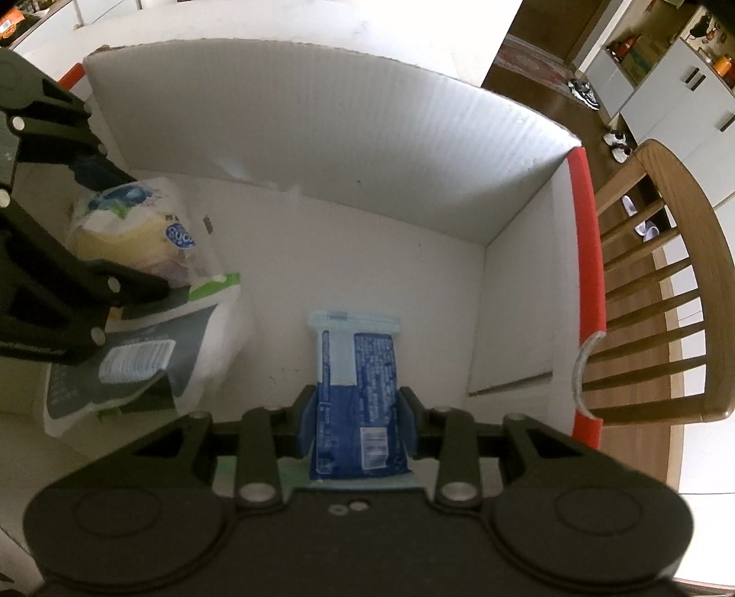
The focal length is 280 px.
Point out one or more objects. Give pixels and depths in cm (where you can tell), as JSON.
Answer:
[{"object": "blue wipes pack", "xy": [356, 381], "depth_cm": 12.9}, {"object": "wooden chair", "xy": [706, 260]}]

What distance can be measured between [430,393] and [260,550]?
0.136 meters

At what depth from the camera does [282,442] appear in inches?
3.42

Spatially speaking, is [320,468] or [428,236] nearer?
[320,468]

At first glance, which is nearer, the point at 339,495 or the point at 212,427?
the point at 339,495

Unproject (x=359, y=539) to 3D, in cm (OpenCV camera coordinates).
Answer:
(0.0, 4.2, 4.1)

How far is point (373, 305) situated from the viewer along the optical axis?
0.550 ft

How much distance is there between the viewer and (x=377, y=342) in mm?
144

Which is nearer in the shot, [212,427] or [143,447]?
[143,447]

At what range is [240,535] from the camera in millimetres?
39

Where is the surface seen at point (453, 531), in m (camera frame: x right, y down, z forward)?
(0.018, 0.042, 0.042)

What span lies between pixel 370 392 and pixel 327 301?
6.0 centimetres

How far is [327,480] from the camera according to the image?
0.104m

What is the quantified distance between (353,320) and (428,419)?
0.222 feet

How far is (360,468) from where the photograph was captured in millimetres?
109

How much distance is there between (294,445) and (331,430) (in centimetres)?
3.0

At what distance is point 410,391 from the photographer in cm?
12.2

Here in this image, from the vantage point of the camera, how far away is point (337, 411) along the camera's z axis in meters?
0.120
